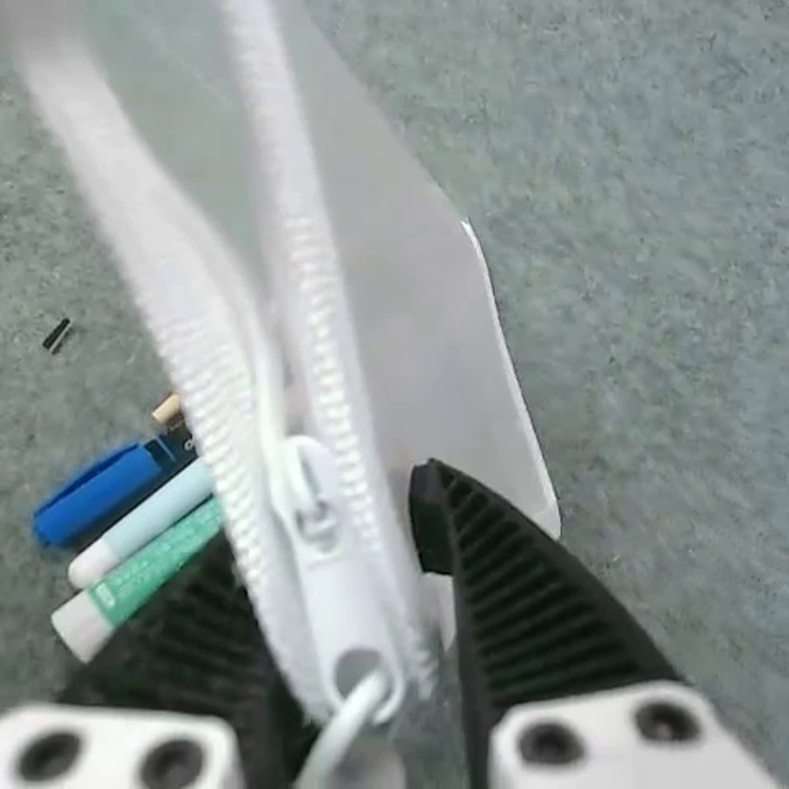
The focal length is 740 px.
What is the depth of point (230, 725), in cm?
8.0
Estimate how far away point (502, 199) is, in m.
0.312
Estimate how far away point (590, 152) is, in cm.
33.3
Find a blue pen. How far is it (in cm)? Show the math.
Location: (104, 489)
Edges: (96, 464), (130, 508)
Size in pixels = √((130 - 96)² + (508 - 464)²) = 56 px
True size ≈ 1.8 cm
Depth = focal length · true size / size in pixels = 740 · 1.8 / 56 = 23.8 cm
